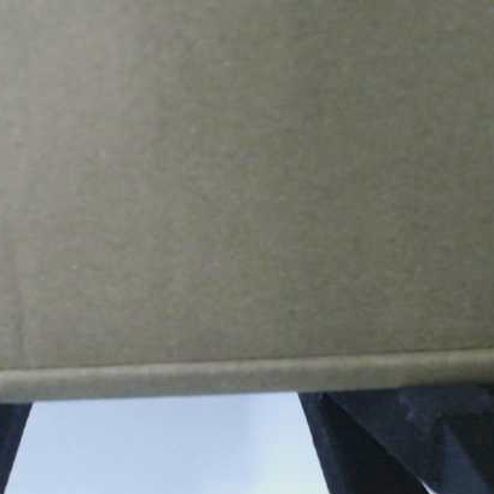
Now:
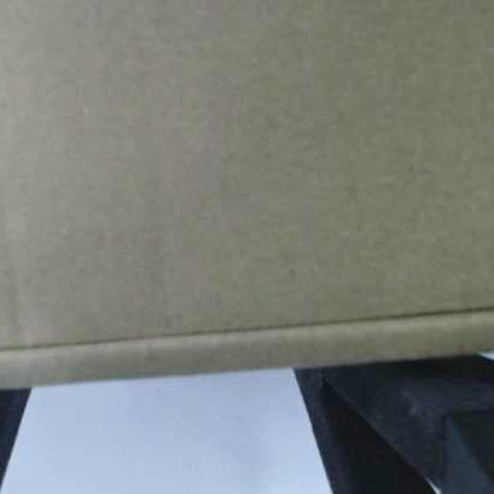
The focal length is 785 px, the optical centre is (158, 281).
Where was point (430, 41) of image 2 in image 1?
out of view
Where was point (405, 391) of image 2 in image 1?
on the gripper
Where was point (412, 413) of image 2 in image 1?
on the gripper
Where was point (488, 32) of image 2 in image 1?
out of view
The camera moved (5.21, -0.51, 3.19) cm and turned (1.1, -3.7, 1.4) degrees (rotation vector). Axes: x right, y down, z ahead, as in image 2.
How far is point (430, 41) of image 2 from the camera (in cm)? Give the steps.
Same point in image 1: out of view, so can't triangulate
Estimated depth ≈ 7.8 cm
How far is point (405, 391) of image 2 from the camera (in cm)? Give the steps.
Same point in image 1: it moves with the camera, so can't triangulate
Estimated depth ≈ 9.9 cm
